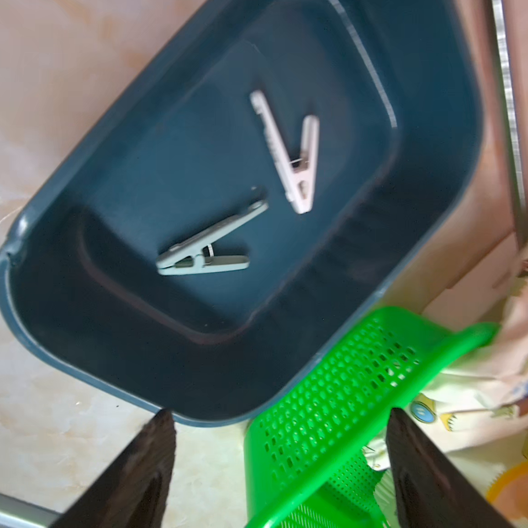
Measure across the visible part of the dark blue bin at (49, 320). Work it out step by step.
True span ≈ 16.5 cm
Edges: (136, 77), (382, 292)
Span in the image = √((382 − 136)² + (292 − 77)²) = 327 px
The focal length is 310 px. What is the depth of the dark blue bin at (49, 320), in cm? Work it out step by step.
Depth = focal length × true span ÷ span in the image = 310 × 16.5 ÷ 327 = 15.6 cm
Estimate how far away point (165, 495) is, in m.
0.086
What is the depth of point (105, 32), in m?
0.151
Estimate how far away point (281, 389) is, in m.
0.191
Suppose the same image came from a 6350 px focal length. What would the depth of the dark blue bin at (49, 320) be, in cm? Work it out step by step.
Depth = focal length × true span ÷ span in the image = 6350 × 16.5 ÷ 327 = 320.4 cm
